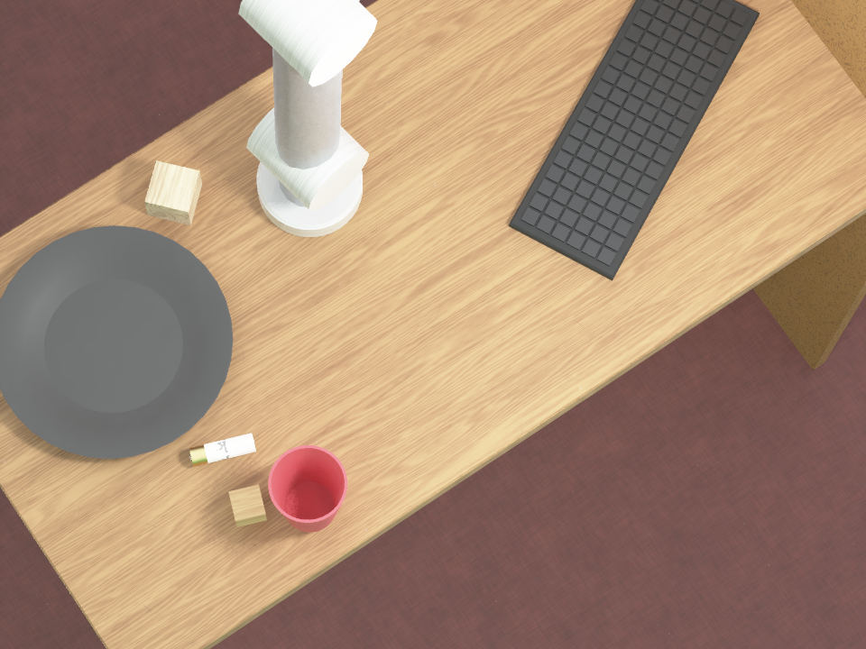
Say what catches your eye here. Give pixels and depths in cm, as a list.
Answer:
- cup (308, 487): 309.5 cm
- battery (222, 450): 308.7 cm

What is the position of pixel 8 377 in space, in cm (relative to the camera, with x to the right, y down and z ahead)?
(-46.0, 5.7, 310.6)

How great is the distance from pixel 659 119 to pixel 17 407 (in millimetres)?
779

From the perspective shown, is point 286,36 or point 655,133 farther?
point 655,133

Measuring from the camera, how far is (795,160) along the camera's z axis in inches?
126.36

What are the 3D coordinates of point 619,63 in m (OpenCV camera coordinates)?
(0.209, -0.293, 3.218)

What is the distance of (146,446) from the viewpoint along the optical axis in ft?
10.123

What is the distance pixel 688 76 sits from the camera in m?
3.216

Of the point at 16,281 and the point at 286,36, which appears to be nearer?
the point at 286,36

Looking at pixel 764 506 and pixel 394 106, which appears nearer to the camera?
pixel 394 106

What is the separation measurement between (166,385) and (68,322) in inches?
5.13

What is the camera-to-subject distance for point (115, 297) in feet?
10.326

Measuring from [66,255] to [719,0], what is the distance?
31.07 inches

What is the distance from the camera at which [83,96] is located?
4.122m

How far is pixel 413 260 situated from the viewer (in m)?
3.170

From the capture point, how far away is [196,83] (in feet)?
13.554

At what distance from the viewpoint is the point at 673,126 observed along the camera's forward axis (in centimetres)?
320.0

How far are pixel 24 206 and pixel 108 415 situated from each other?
102.7 centimetres
